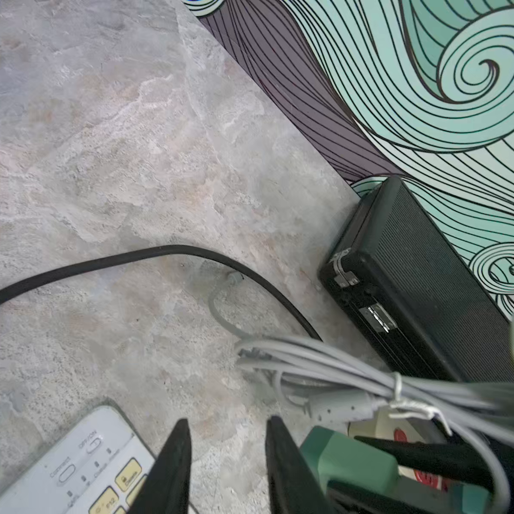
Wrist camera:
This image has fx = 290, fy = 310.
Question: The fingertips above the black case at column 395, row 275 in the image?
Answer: no

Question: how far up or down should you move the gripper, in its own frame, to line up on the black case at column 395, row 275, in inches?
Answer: down: 2.2

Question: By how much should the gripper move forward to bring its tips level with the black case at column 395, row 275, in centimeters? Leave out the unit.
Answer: 19.5

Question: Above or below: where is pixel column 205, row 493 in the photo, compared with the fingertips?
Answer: below

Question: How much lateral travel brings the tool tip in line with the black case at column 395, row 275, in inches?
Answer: right: 6.7

